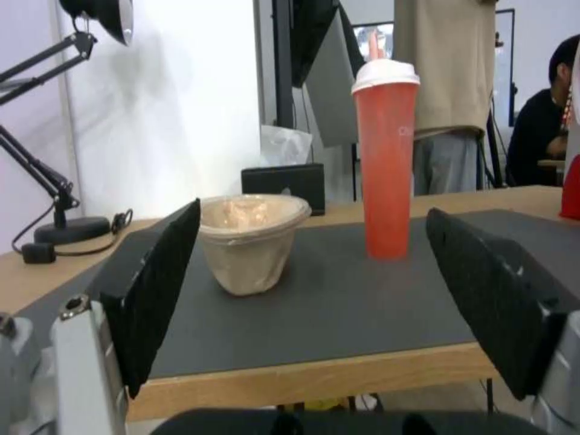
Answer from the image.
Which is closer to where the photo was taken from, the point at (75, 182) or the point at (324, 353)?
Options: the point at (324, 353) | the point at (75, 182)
the point at (324, 353)

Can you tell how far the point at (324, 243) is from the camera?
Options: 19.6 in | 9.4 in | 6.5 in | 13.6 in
19.6 in

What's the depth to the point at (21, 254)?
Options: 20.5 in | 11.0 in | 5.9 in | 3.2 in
20.5 in

